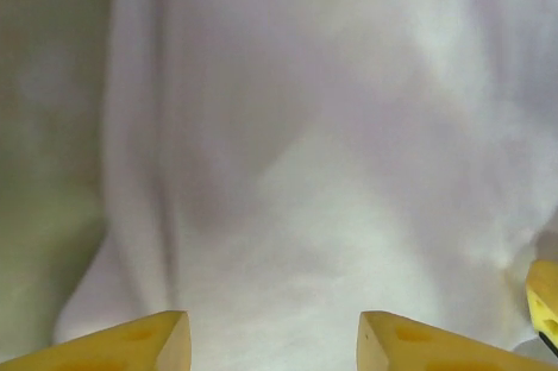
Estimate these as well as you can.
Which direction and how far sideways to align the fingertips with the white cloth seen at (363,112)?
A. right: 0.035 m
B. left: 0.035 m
A
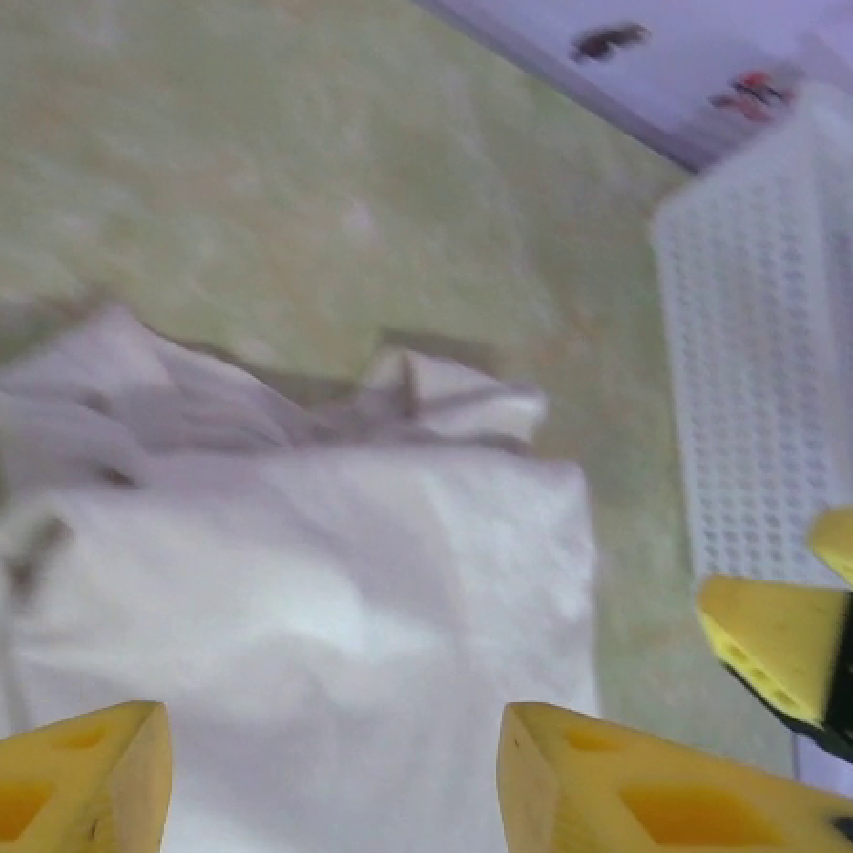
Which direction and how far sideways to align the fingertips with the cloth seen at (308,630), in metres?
left: 0.008 m
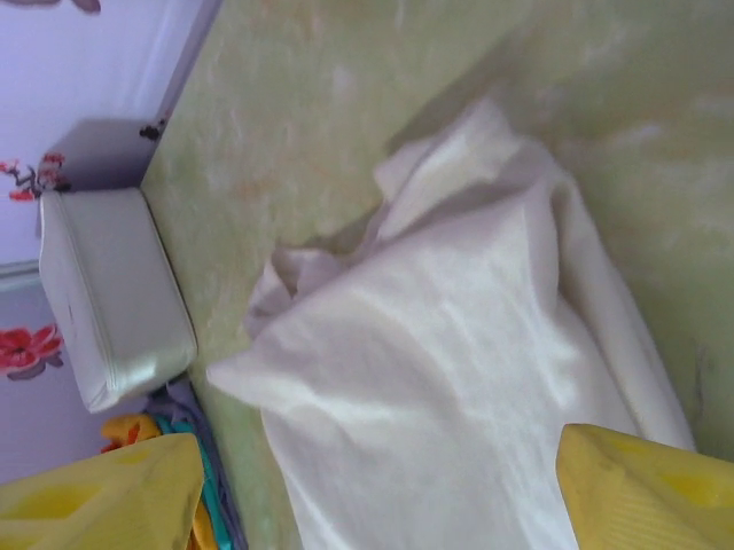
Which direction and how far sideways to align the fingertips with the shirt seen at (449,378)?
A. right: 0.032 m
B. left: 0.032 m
A
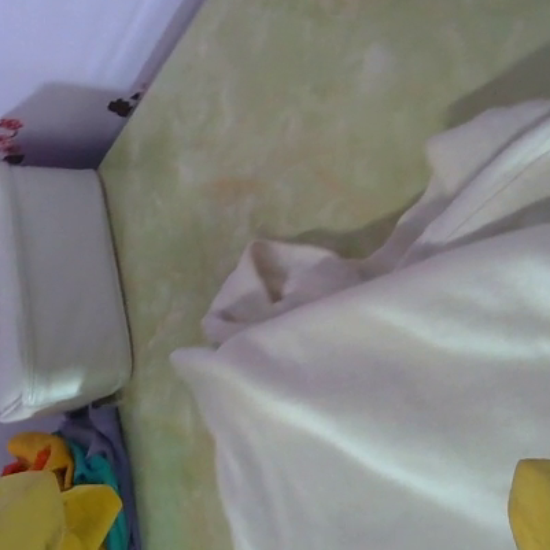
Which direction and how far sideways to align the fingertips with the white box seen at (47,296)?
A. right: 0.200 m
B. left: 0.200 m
B
